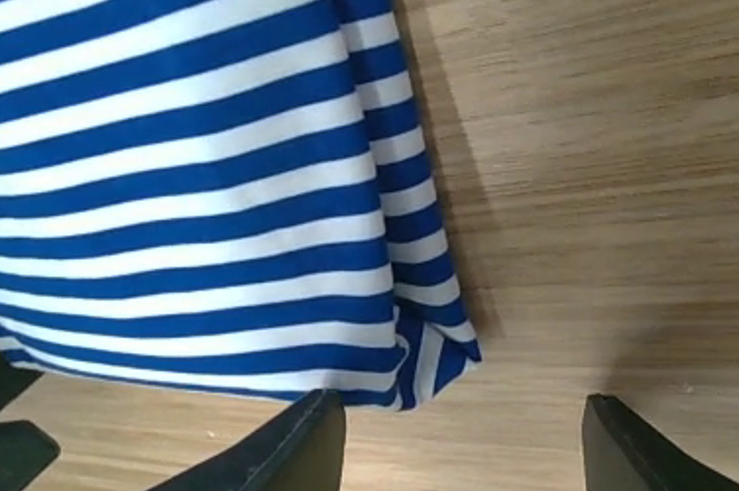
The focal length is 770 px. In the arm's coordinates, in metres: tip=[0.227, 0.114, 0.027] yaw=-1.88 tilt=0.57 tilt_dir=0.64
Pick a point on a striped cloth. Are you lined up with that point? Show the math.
Striped cloth: at (126, 89)
Where the gripper would land: (492, 366)
Gap right in the image ≈ -0.063 m
Gap up in the image ≈ 0.056 m
Image right, in the arm's axes = (cos(yaw), sin(yaw)) = (cos(-1.88), sin(-1.88)) = (-0.304, -0.953)
Image up, in the arm's axes = (-sin(yaw), cos(yaw)) = (0.953, -0.304)
Move = gap right · image right + gap up · image up = -0.063 · (-0.304, -0.953) + 0.056 · (0.953, -0.304) = (0.073, 0.043) m
Target = tip + move = (0.227, 0.114) + (0.073, 0.043) = (0.300, 0.157) m
Length of the move = √(0.073² + 0.043²) = 0.085 m
Lined up (within 0.02 m)? 0.085 ≥ 0.02, so no
